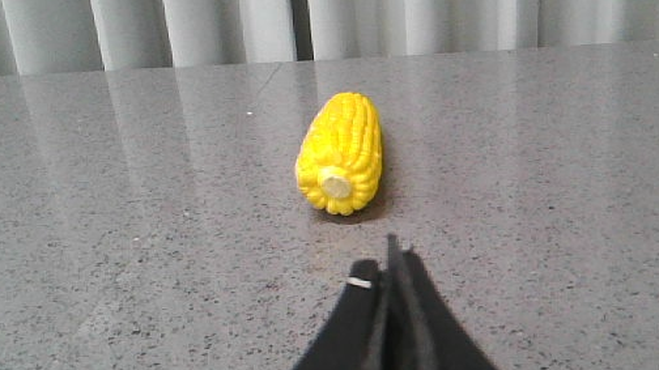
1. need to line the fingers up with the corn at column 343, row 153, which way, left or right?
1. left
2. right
1.
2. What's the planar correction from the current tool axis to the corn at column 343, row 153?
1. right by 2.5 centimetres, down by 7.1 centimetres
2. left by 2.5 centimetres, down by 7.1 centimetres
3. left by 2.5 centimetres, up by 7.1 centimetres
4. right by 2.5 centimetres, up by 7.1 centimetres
2.
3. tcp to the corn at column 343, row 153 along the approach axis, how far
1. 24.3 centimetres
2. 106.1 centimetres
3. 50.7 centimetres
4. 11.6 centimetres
1.
